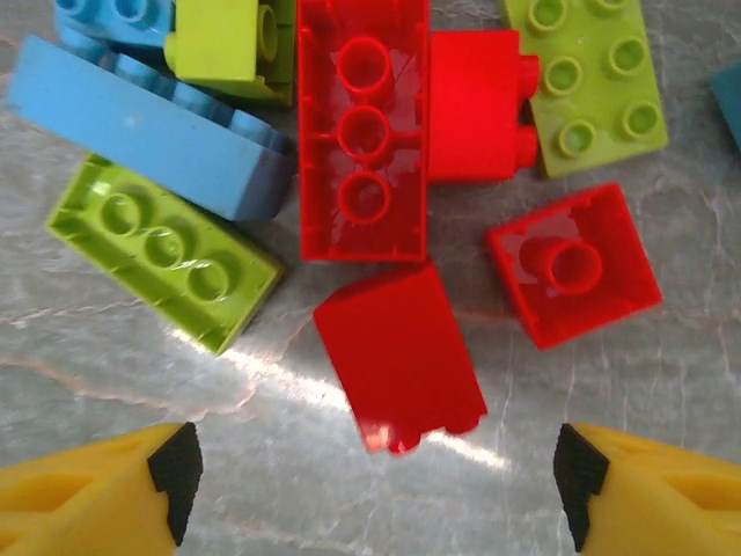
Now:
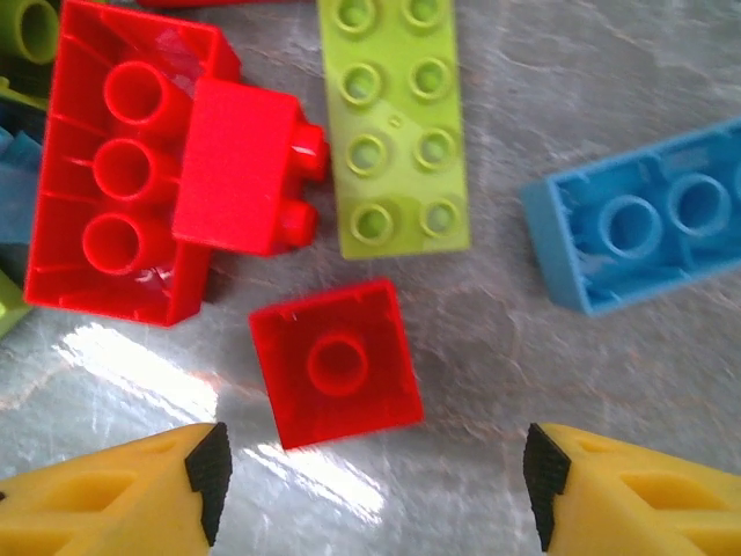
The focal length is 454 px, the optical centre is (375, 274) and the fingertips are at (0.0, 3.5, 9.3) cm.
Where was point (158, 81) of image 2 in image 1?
[380, 50]
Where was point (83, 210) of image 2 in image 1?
[324, 177]
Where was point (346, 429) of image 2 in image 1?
[591, 322]
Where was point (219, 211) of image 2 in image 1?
[466, 146]
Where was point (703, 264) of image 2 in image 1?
out of view
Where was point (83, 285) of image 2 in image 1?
[337, 239]
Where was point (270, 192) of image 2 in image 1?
[509, 120]
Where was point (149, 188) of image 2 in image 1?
[385, 144]
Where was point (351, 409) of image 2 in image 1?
[590, 305]
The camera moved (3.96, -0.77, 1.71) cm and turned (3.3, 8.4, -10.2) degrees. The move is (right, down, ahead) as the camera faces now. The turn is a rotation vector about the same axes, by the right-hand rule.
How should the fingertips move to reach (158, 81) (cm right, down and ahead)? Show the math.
Match in image 1: (380, 50)
Lens distortion: small
Corrected for the turn = (380, 50) rotated by (-3.3, -8.4, 10.2) degrees = (351, 79)
Parallax in x = 351 - 158 = 193 px
Pixels from centre = 351 - 375 = -24 px
Depth = (focal length * move right - pixels from centre * move ahead) / parallax = (454 * 3.96 - (-24) * 1.71) / 193 = (1797.84 - (-41.04)) / 193 = 1838.88 / 193 = 9.5 cm
Right of the camera = (x - centre x) * depth / focal length = (158 - 375) * 9.5 / 454 = -4.5 cm
Down from the camera = (y - centre y) * depth / focal length = (81 - 274) * 9.5 / 454 = -4.0 cm
Offset = (right, down, depth) - fingertips = (-4.5, -4.0, 9.5) - (0.0, 3.5, 9.3) = (-4.5, -7.5, 0.2) cm
Would closing now pinch that exact spot? no
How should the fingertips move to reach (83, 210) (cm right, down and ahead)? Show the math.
Match in image 1: (324, 177)
Lens distortion: small
Corrected for the turn = (324, 177) rotated by (-3.3, -8.4, 10.2) degrees = (272, 188)
Parallax in x = 272 - 83 = 189 px
Pixels from centre = 272 - 375 = -103 px
Depth = (focal length * move right - pixels from centre * move ahead) / parallax = (454 * 3.96 - (-103) * 1.71) / 189 = (1797.84 - (-176.13)) / 189 = 1973.97 / 189 = 10.4 cm
Right of the camera = (x - centre x) * depth / focal length = (83 - 375) * 10.4 / 454 = -6.7 cm
Down from the camera = (y - centre y) * depth / focal length = (210 - 274) * 10.4 / 454 = -1.5 cm
Offset = (right, down, depth) - fingertips = (-6.7, -1.5, 10.4) - (0.0, 3.5, 9.3) = (-6.7, -5.0, 1.1) cm
Would closing now pinch that exact spot? no
